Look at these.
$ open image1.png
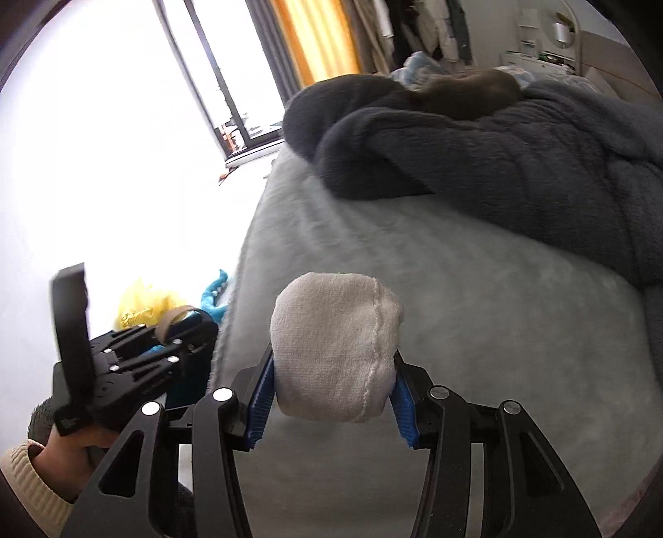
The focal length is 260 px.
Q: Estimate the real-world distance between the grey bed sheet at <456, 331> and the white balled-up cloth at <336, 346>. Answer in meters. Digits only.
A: 0.132
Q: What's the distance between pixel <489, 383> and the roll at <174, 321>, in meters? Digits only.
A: 0.258
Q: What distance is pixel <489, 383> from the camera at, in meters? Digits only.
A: 0.147
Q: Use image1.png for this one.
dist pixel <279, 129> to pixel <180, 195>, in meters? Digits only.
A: 1.146
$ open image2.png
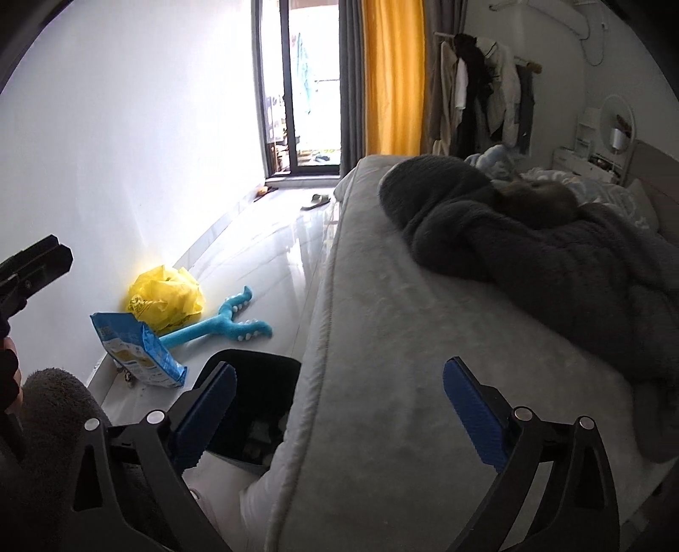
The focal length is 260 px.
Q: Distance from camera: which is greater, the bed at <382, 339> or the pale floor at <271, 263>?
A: pale floor
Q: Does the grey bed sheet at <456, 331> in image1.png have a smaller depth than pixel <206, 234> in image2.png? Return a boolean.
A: true
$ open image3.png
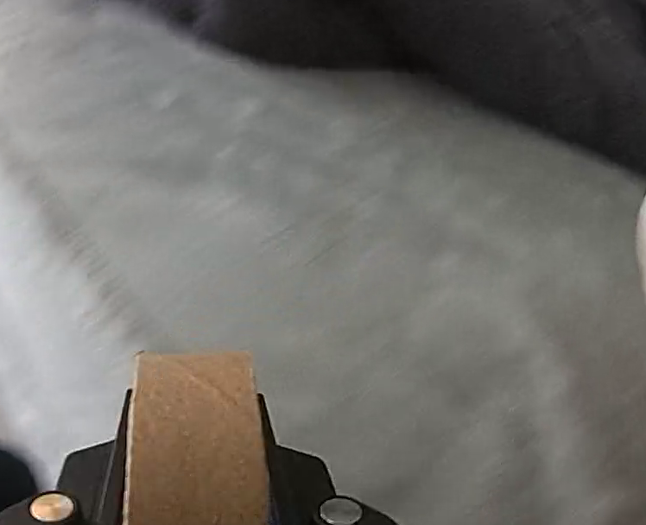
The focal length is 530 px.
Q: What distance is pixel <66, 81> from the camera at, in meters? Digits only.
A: 0.251
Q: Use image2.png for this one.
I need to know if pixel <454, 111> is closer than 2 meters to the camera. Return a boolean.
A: true
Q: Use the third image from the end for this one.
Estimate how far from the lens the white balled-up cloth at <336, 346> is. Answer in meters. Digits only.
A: 0.097
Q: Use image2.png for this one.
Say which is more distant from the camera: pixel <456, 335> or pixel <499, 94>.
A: pixel <499, 94>
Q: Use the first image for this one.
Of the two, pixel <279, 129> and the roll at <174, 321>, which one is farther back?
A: pixel <279, 129>
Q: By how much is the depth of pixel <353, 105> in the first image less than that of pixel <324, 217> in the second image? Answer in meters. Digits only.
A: 1.323
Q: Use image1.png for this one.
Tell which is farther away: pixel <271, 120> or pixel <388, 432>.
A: pixel <271, 120>
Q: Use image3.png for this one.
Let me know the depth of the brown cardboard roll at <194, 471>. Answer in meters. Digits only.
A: 0.072
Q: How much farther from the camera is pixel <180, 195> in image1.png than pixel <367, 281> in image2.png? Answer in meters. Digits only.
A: 1.012
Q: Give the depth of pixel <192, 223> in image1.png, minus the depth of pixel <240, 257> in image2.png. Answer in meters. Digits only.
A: 0.201
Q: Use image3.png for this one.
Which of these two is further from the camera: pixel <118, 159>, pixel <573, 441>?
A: pixel <118, 159>
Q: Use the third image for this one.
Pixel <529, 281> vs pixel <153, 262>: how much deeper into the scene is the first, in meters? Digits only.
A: 0.040
